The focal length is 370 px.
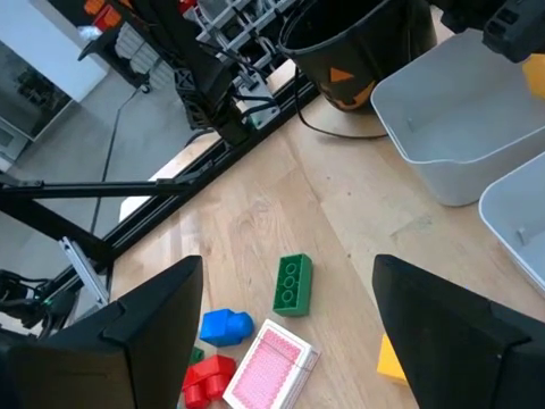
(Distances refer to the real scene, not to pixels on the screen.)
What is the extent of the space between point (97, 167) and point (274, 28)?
2.527m

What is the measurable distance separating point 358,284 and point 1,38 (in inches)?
226.42

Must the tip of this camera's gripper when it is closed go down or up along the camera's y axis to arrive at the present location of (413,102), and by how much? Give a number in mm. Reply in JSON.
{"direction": "up", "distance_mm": 134}

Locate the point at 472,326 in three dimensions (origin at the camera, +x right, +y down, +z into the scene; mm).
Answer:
(35, 21, 65)

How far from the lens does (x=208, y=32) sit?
1.973m

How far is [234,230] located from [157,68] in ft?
7.657

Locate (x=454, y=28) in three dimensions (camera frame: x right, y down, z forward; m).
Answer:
(0.149, -0.144, 0.309)

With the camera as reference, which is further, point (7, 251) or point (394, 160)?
point (7, 251)

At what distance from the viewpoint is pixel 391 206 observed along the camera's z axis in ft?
1.315

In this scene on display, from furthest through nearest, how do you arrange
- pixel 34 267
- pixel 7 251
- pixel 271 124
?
1. pixel 7 251
2. pixel 34 267
3. pixel 271 124

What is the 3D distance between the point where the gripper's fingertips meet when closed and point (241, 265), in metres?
0.387

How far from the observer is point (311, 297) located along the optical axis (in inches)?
15.52

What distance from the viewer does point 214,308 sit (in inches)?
18.64

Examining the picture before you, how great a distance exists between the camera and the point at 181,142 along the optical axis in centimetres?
287.3

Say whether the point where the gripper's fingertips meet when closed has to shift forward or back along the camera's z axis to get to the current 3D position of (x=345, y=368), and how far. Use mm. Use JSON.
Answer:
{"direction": "forward", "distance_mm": 221}

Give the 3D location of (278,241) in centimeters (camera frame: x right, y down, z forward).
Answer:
(0.7, 4.7, 47.3)

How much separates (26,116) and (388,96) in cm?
595.8

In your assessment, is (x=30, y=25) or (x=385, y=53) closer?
(x=385, y=53)

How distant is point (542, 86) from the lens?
1.115ft

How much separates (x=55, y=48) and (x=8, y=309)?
16.706 feet

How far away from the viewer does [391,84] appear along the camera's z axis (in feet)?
1.311

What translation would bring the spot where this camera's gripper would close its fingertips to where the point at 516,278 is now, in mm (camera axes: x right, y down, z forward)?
(185, 39, 184)

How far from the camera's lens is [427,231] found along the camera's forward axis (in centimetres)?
36.0

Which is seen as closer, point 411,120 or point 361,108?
point 411,120

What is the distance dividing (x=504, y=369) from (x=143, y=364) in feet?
0.193

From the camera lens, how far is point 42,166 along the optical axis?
16.365 ft

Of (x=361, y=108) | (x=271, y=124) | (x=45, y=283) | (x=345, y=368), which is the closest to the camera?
(x=345, y=368)
